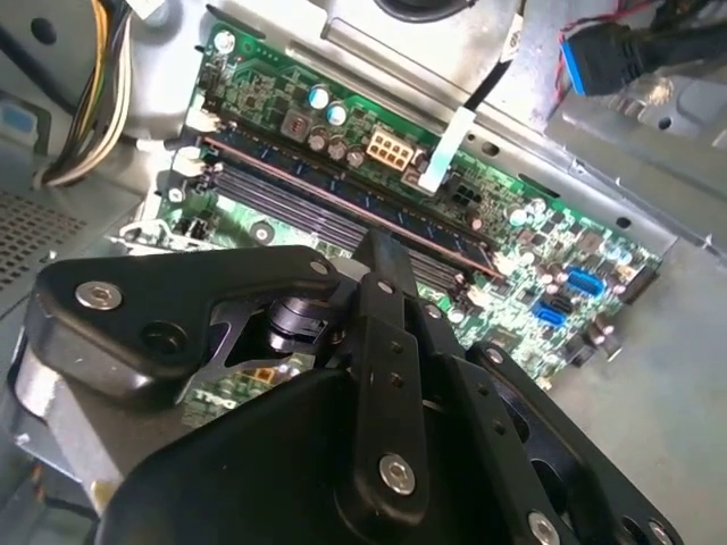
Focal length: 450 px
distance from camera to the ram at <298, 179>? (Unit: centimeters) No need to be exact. 18 cm.
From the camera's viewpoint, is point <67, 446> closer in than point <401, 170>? Yes.
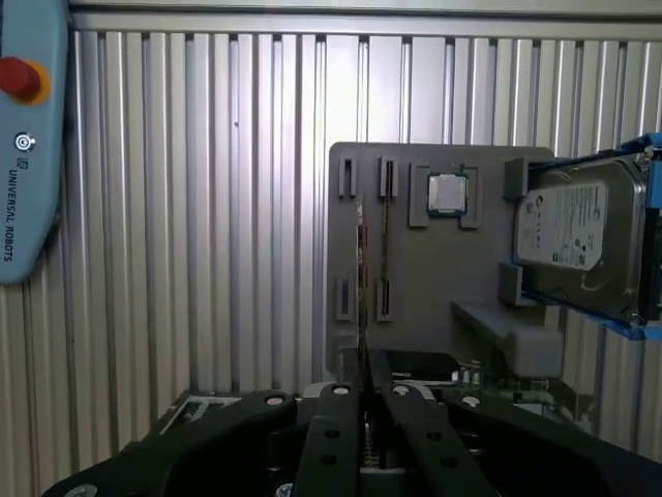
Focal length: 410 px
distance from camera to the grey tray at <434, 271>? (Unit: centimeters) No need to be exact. 38 cm.
